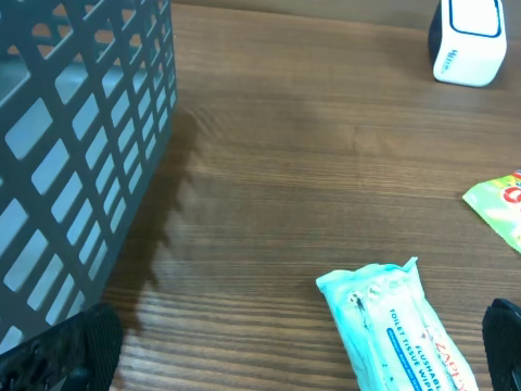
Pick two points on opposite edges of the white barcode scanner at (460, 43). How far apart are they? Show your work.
Actual size ~ 10.1 cm
Edges: (429, 43), (506, 43)
Size in the image = 506 - 429 = 77 px
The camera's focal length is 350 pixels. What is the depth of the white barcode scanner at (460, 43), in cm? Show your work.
Distance from the camera = focal length * actual size / size in the image = 350 * 10.1 / 77 = 45.9 cm
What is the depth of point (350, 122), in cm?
42.7
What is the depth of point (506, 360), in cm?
8.2
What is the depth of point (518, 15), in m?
0.598
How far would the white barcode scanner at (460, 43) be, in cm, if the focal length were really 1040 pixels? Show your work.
Distance from the camera = focal length * actual size / size in the image = 1040 * 10.1 / 77 = 136.4 cm
